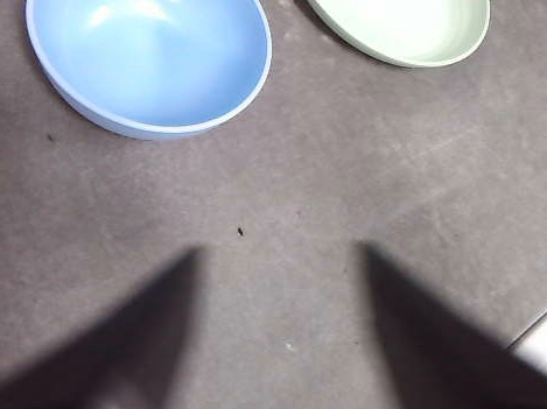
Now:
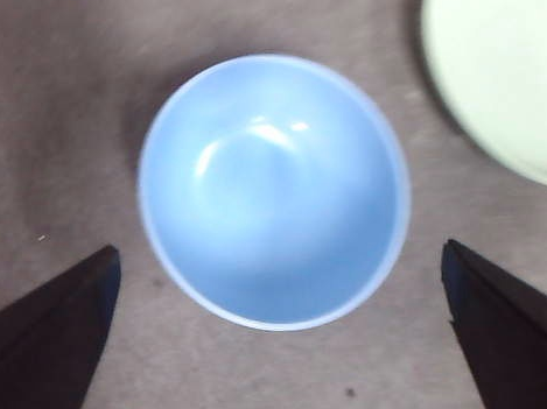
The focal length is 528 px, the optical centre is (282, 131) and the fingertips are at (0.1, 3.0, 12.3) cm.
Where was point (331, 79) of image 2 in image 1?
out of view
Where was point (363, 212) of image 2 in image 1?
[236, 67]
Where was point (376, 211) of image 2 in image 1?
[245, 63]
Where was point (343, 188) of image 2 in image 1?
[218, 54]
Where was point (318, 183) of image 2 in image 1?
[196, 50]
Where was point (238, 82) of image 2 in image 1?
out of view
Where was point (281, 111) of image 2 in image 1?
out of view
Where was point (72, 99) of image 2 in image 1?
out of view
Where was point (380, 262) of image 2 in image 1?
[250, 92]
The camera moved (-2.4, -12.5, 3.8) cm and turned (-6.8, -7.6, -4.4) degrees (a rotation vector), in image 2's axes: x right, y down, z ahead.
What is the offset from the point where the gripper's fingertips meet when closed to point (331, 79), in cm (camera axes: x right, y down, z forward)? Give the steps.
Match in image 1: out of view, so can't triangulate
Estimated depth ≈ 28.8 cm
Right of the camera = (x - centre x) · depth / focal length = (331 - 282) · 28.8 / 528 = 2.7 cm
Down from the camera = (y - centre y) · depth / focal length = (79 - 131) · 28.8 / 528 = -2.8 cm
Offset = (right, down, depth) - fingertips = (2.7, -2.8, 28.8) - (0.1, 3.0, 12.3) = (2.6, -5.8, 16.5) cm
Is that point where the fingertips would close? no
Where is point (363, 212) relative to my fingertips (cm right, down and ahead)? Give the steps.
Match in image 1: (236, 67)
Lens distortion: small
Corrected for the turn = (236, 67) rotated by (6.8, 7.6, 4.4) degrees = (314, 2)
Disparity in y = 2 - 212 = -210 px
Pixels from centre = 2 - 131 = -129 px
Depth = (focal length · move down - pixels from centre · move ahead) / disparity = (528 · (-12.5) - (-129) · 3.8) / (-210) = (-6600 - (-490.2)) / (-210) = -6109.8 / (-210) = 29.1 cm
Right of the camera = (x - centre x) · depth / focal length = (363 - 282) · 29.1 / 528 = 4.5 cm
Down from the camera = (y - centre y) · depth / focal length = (212 - 131) · 29.1 / 528 = 4.5 cm
Offset = (right, down, depth) - fingertips = (4.5, 4.5, 29.1) - (0.1, 3.0, 12.3) = (4.4, 1.5, 16.8) cm
Is that point where the fingertips would close? no
